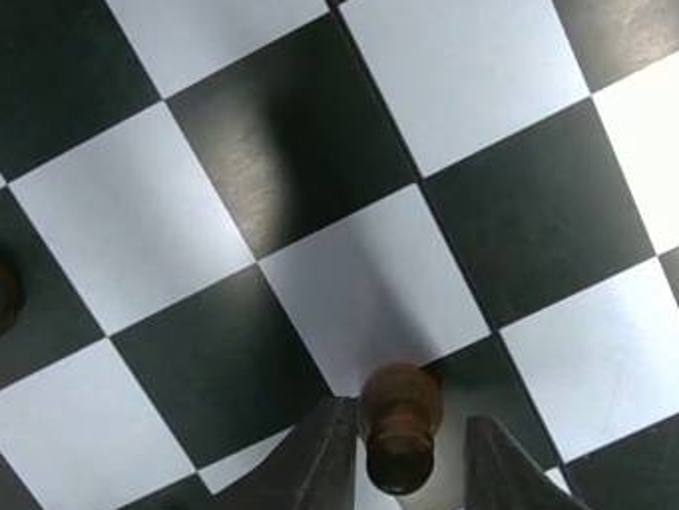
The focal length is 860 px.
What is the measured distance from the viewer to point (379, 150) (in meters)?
0.15

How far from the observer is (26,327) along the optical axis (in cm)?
16.2

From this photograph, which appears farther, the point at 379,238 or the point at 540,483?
the point at 379,238

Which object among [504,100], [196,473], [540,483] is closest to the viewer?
[540,483]

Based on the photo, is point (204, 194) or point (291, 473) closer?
point (291, 473)

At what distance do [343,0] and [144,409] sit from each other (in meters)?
0.08

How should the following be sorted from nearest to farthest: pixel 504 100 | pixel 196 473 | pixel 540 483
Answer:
pixel 540 483 < pixel 504 100 < pixel 196 473

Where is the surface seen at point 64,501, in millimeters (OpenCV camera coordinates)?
(-54, 49, 171)

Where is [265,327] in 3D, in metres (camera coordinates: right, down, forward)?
(-0.013, 0.014, 0.159)

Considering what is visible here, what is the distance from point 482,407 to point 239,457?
4.8 cm

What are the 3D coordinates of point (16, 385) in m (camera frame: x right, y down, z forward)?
(-0.060, 0.025, 0.165)

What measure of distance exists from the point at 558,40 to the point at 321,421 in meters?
0.07

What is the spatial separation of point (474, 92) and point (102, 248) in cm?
7.1

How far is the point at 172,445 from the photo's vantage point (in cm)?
16.7

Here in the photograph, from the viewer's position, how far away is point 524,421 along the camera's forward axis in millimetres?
162

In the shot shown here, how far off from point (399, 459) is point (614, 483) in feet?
0.17

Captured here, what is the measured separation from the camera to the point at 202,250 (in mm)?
156

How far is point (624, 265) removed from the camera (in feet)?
0.50

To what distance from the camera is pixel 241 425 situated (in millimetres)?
165

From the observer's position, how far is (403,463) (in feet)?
0.45

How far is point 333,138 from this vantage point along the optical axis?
149 mm

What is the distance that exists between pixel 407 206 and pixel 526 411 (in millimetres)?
46
